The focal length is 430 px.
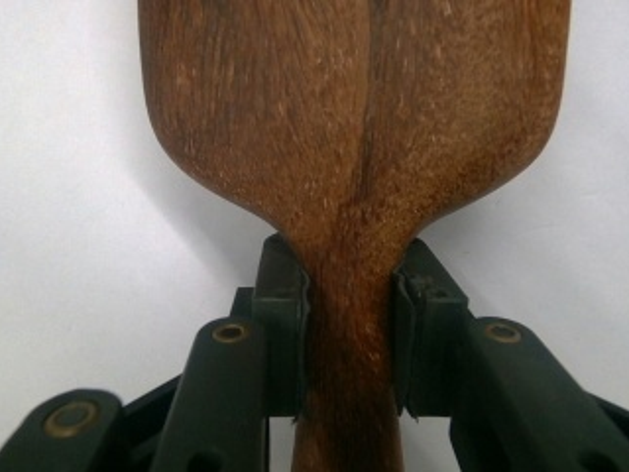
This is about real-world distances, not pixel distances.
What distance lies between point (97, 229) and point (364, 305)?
0.247 ft

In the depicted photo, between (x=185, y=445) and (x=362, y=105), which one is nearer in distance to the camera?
(x=185, y=445)

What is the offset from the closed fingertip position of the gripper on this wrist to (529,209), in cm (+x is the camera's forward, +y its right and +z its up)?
(0.2, 5.1, 1.4)

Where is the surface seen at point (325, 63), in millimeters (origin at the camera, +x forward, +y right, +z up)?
(70, 2, 28)

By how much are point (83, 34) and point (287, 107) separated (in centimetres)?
7.8

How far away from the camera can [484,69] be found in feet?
0.230

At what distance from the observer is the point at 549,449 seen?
1.78 inches

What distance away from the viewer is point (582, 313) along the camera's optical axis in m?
0.114

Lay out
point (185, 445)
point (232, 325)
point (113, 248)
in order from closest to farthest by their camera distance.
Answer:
point (185, 445) → point (232, 325) → point (113, 248)

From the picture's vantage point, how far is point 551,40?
0.070 metres

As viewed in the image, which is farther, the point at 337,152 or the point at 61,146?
the point at 61,146

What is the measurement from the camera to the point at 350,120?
0.236 ft

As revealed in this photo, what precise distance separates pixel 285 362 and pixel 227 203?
0.052m

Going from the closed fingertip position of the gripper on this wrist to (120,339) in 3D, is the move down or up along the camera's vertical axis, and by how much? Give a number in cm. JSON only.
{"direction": "down", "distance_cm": 2.0}

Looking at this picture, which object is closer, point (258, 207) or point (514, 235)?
point (258, 207)

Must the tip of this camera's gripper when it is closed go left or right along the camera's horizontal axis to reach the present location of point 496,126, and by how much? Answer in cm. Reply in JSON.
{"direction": "right", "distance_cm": 2.4}

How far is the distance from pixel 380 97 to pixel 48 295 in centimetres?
9.7

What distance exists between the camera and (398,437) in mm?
81

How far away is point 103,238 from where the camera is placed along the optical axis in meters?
0.110

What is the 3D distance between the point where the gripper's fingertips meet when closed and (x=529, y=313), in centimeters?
5.2

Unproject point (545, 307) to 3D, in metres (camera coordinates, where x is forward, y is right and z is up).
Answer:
(0.113, 0.060, -0.019)

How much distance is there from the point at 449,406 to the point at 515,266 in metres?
0.056

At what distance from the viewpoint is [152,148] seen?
0.112 meters

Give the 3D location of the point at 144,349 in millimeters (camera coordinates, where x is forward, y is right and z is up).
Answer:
(109, -44, -29)

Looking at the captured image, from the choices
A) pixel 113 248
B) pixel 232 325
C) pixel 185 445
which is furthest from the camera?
pixel 113 248

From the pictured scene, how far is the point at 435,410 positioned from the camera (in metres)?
0.072
